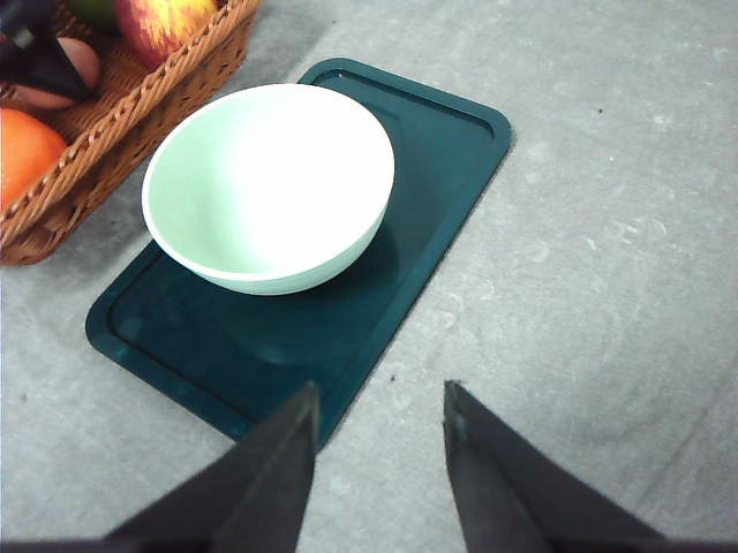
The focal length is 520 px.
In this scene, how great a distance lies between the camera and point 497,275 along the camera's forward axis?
0.307 metres

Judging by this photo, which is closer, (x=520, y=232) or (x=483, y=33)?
(x=520, y=232)

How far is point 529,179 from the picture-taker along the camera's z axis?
0.339 meters

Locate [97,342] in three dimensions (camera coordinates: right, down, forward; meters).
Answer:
(-0.159, 0.038, 0.296)

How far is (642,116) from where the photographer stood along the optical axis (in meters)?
0.357

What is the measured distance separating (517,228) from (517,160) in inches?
2.13

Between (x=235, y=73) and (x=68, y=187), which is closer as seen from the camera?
(x=68, y=187)

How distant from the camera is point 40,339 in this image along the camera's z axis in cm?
30.7

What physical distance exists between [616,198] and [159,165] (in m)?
0.270

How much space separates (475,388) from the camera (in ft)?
0.903

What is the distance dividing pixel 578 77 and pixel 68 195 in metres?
0.350

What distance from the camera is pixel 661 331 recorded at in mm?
283

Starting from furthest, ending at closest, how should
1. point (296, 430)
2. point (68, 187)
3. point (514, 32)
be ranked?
point (514, 32) > point (68, 187) > point (296, 430)

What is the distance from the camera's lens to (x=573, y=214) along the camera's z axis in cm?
32.3

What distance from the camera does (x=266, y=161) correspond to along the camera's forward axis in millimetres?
324

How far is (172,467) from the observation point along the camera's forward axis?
0.873 ft

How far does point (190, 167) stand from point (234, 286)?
0.089 m

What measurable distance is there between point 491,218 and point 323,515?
7.67 inches

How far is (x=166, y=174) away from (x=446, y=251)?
0.541 ft

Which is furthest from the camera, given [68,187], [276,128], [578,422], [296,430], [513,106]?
[513,106]

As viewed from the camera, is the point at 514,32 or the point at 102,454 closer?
the point at 102,454

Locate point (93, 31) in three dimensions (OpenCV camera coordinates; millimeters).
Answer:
(-233, -200, 428)

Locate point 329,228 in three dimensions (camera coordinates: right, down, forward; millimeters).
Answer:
(-30, -28, 316)
